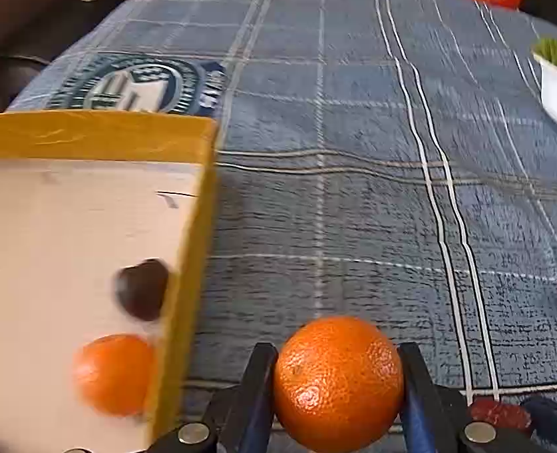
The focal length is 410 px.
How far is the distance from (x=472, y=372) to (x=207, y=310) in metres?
0.128

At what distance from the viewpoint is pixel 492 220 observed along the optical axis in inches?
8.98

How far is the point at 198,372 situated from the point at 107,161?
0.151m

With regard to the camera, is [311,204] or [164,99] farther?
[164,99]

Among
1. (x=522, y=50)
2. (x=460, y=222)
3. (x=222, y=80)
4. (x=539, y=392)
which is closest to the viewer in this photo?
(x=539, y=392)

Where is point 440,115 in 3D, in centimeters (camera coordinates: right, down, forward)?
(12.5, -8.9, 29.8)

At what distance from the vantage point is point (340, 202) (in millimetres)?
237

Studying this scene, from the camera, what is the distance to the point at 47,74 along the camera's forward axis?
33.7 centimetres

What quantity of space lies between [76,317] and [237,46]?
295mm

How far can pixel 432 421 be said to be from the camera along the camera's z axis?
0.258 ft

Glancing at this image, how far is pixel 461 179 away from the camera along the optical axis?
0.251 m

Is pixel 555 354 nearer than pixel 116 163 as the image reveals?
Yes

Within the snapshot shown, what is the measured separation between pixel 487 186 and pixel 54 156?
0.291 m

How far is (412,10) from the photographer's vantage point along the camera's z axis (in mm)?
461

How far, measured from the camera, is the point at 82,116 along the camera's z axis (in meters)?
0.227

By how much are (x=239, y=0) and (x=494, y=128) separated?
0.342 m

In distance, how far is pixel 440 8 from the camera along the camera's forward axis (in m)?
0.469

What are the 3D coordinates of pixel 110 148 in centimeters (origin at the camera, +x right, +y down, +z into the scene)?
(-10.7, -4.9, 24.0)

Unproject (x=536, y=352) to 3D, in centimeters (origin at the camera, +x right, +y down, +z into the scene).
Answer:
(13.0, 6.4, 17.1)

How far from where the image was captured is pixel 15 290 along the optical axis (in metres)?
0.187

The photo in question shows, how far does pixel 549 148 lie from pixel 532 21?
0.370 meters

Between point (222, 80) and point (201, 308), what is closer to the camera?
point (201, 308)

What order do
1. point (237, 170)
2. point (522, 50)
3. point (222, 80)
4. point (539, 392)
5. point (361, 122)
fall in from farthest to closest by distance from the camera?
point (522, 50) → point (222, 80) → point (361, 122) → point (237, 170) → point (539, 392)
